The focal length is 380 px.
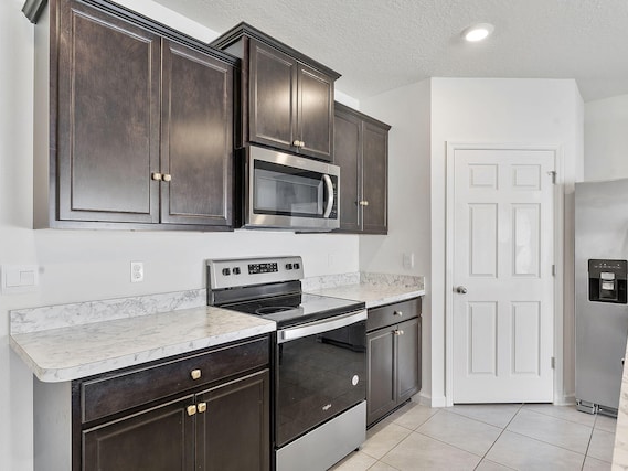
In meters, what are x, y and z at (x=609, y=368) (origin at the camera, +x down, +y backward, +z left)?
(0.98, -2.80, -2.16)

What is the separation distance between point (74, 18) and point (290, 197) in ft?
4.20

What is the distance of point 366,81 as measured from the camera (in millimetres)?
3149

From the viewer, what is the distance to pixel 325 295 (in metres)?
2.79

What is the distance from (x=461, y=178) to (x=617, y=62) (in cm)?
134

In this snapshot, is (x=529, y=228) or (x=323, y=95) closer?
(x=323, y=95)

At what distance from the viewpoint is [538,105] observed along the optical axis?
3.09 meters

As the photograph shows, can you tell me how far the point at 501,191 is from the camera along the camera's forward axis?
3.06m

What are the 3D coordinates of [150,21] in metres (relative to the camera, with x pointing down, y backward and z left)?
(-0.97, -1.71, 0.74)

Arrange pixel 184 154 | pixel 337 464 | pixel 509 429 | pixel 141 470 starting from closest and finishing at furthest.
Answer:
1. pixel 141 470
2. pixel 184 154
3. pixel 337 464
4. pixel 509 429

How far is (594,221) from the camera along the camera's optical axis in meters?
2.86

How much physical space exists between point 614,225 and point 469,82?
152 cm

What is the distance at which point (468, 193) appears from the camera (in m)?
3.08

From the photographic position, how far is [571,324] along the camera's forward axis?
3.03 meters

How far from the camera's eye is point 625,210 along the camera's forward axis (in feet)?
9.03

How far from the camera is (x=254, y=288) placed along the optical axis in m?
2.47

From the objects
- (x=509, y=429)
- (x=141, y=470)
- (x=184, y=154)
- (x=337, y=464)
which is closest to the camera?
(x=141, y=470)

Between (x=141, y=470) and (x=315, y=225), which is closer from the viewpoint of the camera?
(x=141, y=470)

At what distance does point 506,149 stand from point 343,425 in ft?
7.89

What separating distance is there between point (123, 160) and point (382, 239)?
2288mm

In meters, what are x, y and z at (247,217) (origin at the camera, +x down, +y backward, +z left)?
(-0.09, -2.01, 0.35)

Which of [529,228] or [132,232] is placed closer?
[132,232]

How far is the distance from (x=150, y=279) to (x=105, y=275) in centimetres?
24
